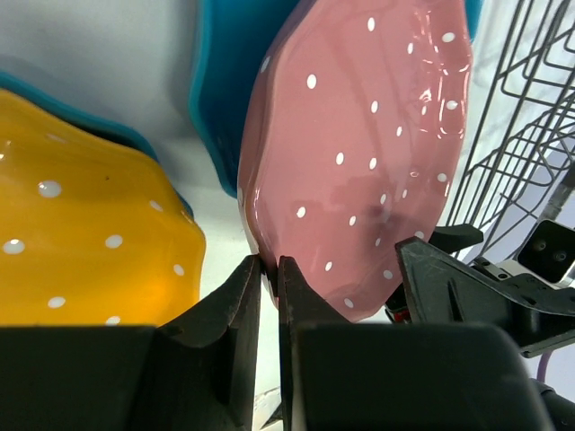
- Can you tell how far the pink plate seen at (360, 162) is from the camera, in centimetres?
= 19.6
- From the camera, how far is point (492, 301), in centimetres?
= 18.9
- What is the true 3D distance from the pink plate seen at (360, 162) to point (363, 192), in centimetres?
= 2.0
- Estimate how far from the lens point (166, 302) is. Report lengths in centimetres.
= 19.6
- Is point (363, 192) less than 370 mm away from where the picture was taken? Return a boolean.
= True
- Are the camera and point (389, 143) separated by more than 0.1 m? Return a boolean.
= True
